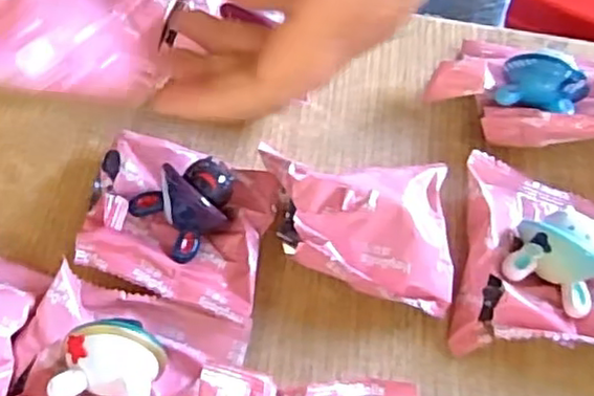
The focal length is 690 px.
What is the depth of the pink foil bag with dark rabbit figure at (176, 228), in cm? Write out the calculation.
Opposite edges: (93, 195), (260, 250)
Real size ≈ 6.6 cm
Size in the image = √((260 - 93)² + (250 - 195)²) = 176 px
Distance = focal length · real size / size in the image = 690 · 6.6 / 176 = 25.9 cm
